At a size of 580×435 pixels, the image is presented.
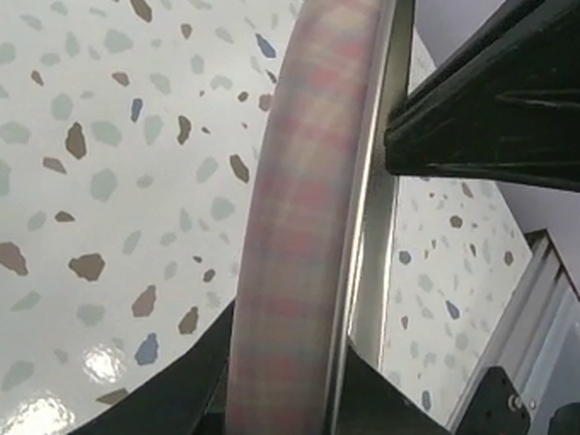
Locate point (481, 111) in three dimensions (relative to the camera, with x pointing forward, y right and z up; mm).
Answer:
(170, 50, 28)

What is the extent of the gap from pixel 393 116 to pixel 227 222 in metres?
0.256

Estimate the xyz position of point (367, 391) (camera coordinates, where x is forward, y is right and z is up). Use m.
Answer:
(0.092, 0.011, -0.024)

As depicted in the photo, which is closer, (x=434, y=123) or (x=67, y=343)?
(x=434, y=123)

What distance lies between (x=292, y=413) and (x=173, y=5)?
40.1 centimetres

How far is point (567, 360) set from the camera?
0.690 meters

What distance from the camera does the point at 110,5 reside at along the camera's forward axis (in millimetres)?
401

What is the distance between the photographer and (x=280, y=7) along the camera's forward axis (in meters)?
0.509

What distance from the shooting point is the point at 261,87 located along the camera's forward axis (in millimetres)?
476

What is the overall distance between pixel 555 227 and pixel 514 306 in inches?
4.74

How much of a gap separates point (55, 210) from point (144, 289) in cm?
6.5

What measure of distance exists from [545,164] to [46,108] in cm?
27.3

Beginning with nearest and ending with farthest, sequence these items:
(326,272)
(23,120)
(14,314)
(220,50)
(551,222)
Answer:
1. (326,272)
2. (14,314)
3. (23,120)
4. (220,50)
5. (551,222)

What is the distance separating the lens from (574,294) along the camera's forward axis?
0.731 metres

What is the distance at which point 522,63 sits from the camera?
0.161m

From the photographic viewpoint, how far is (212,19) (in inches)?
17.95

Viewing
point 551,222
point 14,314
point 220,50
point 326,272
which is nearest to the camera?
point 326,272

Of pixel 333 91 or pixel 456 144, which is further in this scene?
pixel 456 144

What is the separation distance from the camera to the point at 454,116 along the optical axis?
0.564 ft

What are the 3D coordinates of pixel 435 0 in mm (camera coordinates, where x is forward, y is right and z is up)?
(641, 143, 213)

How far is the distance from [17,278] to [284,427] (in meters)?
0.287

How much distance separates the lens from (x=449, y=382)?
1.810ft

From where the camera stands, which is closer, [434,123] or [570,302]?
[434,123]
